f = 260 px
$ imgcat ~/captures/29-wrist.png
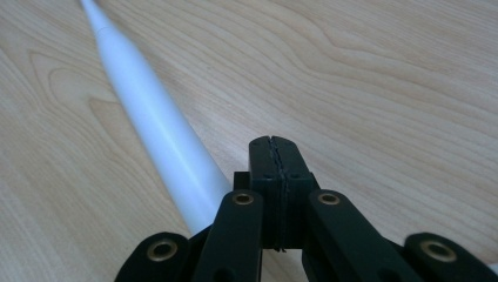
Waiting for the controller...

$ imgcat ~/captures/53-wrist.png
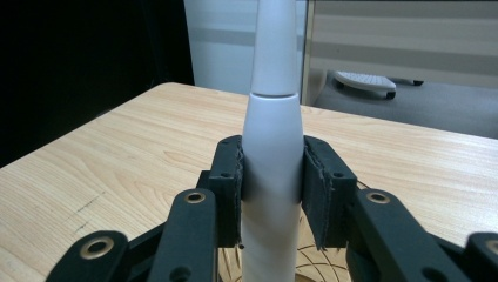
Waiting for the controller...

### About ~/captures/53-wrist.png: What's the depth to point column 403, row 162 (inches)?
11.0

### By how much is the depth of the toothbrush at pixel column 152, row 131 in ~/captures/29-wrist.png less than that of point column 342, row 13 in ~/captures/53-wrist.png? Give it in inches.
40.3

